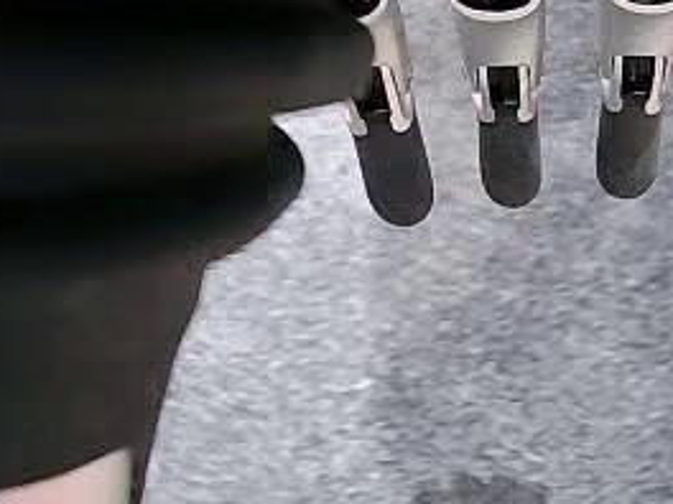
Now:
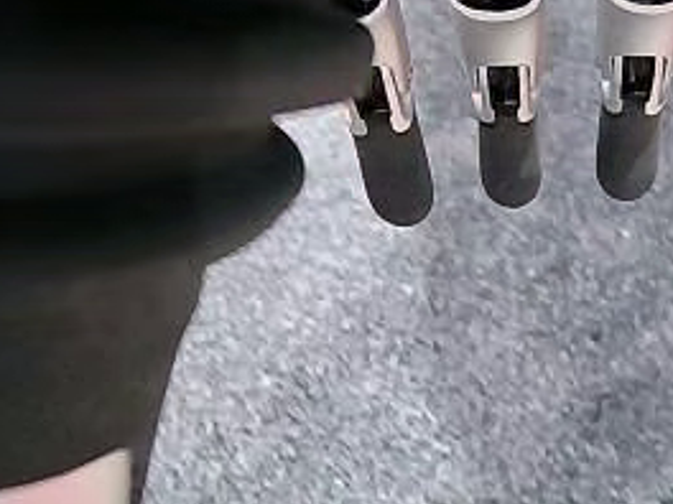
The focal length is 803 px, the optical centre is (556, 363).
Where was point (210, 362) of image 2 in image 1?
[311, 362]
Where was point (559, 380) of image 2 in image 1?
[656, 394]
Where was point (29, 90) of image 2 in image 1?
on the gripper
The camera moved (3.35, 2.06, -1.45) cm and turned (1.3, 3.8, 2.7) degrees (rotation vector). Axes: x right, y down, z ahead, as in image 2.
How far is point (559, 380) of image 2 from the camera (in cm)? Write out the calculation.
Same point in image 1: (656, 394)
Lens distortion: small
Corrected for the turn = (656, 394) rotated by (-1.3, -3.8, -2.7) degrees = (604, 409)
Parallax in x = 604 - 559 = 45 px
Pixels from centre = 604 - 556 = 48 px
Depth = (focal length · move right - pixels from centre · move ahead) / parallax = (803 · 3.35 - 48 · (-1.45)) / 45 = (2690.05 - (-69.6)) / 45 = 2759.65 / 45 = 61.3 cm
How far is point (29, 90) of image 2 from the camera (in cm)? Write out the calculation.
Same point in image 1: it moves with the camera, so can't triangulate
Depth ≈ 4.5 cm
